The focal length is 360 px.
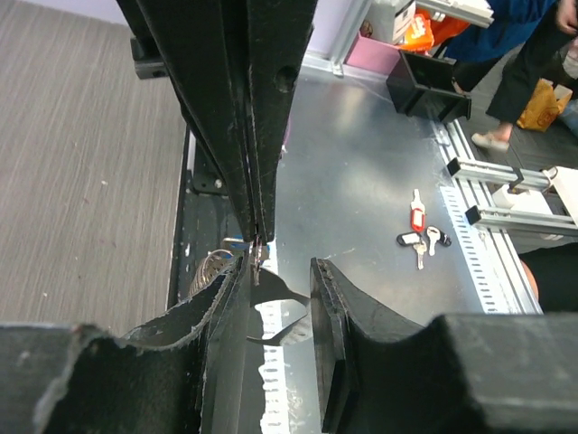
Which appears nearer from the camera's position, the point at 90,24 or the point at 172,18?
the point at 172,18

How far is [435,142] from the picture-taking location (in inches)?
29.02

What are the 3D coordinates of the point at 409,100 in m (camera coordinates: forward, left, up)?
(0.712, -0.242, 0.238)

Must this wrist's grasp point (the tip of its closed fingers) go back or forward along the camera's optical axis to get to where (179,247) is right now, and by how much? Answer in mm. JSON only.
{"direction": "forward", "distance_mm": 302}

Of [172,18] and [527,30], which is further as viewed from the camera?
[527,30]

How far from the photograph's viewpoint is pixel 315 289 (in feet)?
0.402

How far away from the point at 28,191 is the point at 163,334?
18.38 inches

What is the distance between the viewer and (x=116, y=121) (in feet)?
1.703

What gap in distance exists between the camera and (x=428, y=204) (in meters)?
0.632

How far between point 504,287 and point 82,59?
78.4 cm

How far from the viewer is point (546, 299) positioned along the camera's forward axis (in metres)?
0.703

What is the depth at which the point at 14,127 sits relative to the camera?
18.29 inches

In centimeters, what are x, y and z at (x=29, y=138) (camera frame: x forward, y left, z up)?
(46.2, 34.3, 10.5)

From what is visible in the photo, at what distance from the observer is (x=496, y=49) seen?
1343 millimetres

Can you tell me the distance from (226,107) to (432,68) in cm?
78.0

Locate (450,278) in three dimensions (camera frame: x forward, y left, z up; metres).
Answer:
(0.561, -0.255, -0.094)

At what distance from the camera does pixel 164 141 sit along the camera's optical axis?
0.529 metres

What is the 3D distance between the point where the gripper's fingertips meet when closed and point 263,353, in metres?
0.305

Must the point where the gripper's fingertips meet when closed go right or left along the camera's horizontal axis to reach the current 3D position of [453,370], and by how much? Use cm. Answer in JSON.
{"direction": "right", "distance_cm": 1.9}

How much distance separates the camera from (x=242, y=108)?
0.411 ft

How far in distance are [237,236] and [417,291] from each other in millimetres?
279

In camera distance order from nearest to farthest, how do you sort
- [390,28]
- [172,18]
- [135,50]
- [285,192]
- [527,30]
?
[172,18] < [135,50] < [285,192] < [390,28] < [527,30]

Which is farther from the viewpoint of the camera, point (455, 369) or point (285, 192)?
point (285, 192)

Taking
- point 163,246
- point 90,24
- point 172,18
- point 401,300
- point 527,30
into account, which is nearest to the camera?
point 172,18

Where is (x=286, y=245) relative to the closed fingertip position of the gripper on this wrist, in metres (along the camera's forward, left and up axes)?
(0.354, 0.001, -0.019)

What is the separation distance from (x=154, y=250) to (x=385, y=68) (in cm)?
63.0

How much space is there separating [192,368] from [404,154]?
27.08 inches
